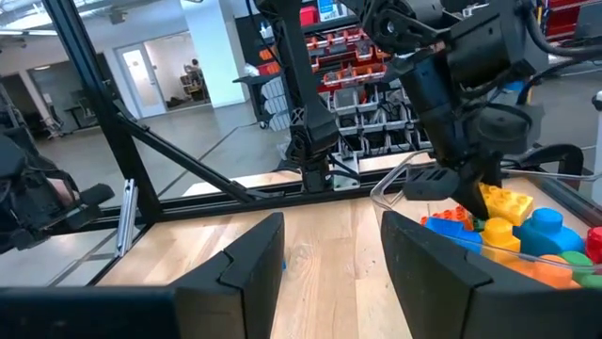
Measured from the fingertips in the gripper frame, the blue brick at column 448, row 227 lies 151 mm to the right, 120 mm down and 196 mm forward.
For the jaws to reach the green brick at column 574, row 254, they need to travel 258 mm to the right, 126 mm down and 153 mm forward.
